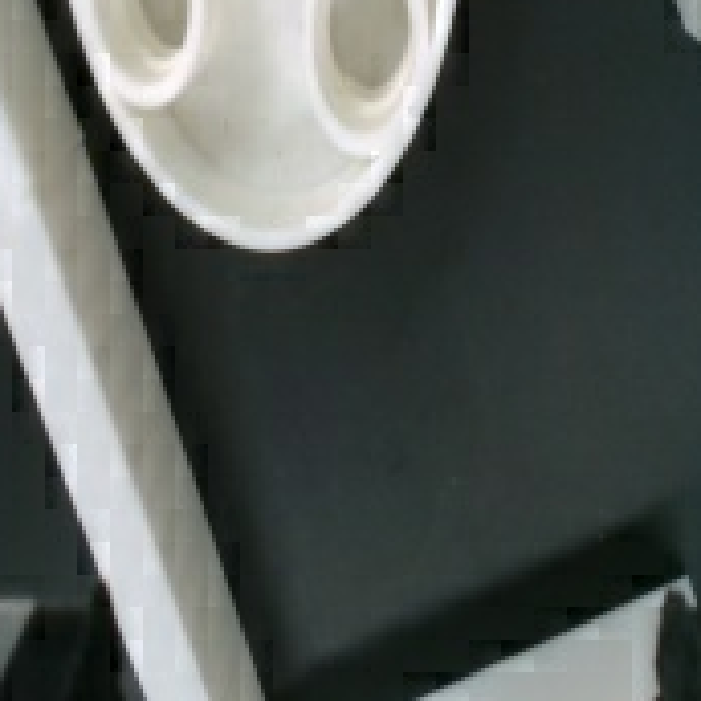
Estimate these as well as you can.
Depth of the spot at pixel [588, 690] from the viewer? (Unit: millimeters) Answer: Roughly 216 mm.
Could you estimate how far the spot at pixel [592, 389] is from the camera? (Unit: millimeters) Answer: Roughly 207 mm from the viewpoint.
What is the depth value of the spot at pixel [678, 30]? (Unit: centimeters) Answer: The camera is 17.8 cm from the spot at pixel [678, 30].
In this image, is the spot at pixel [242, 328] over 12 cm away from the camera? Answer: Yep.
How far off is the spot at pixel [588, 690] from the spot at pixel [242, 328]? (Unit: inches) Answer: Close to 5.2 in.
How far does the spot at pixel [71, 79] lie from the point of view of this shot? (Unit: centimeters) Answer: It's 19.8 cm away.
